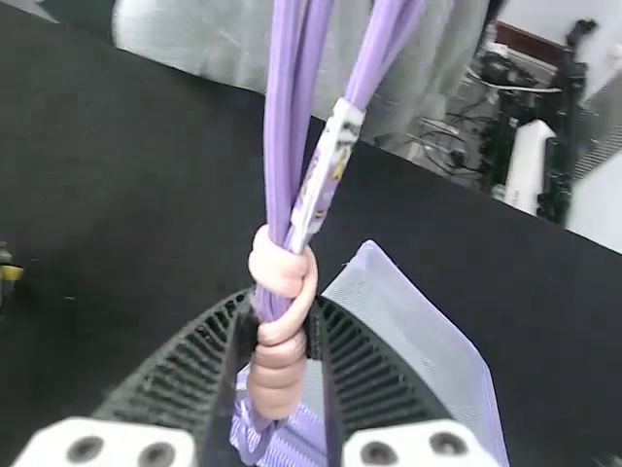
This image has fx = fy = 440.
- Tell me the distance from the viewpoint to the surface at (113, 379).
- 299 mm.
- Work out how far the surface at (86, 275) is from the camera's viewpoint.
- 325 mm.
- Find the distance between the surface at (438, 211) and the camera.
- 387 mm.
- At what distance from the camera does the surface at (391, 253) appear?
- 364 mm.
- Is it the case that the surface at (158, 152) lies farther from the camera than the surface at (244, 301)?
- Yes.
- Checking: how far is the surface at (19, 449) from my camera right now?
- 277 mm.
